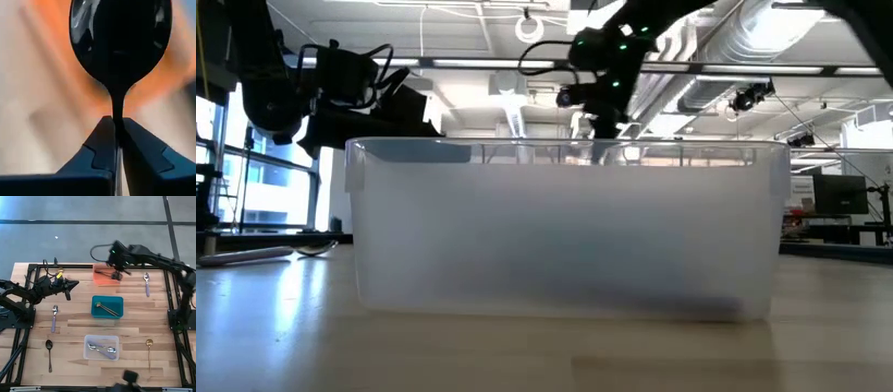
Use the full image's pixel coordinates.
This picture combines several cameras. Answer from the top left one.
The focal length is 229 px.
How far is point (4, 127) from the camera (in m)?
0.248
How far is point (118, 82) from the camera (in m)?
0.098
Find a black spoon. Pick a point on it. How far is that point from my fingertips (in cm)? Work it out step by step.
Where the fingertips would meet: pixel (122, 126), depth ≈ 10.9 cm
Black spoon: pixel (121, 27), depth ≈ 9.3 cm
Ahead = object depth - fingertip depth = 9.3 - 10.9 = -1.6 cm
Right of the fingertips ≈ -0.2 cm
Down from the fingertips ≈ -4.3 cm
Straight-line distance = sqrt(ahead^2 + right^2 + down^2) = sqrt((-1.6)^2 + (-0.2)^2 + (-4.3)^2) = 4.6 cm
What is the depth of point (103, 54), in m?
0.095
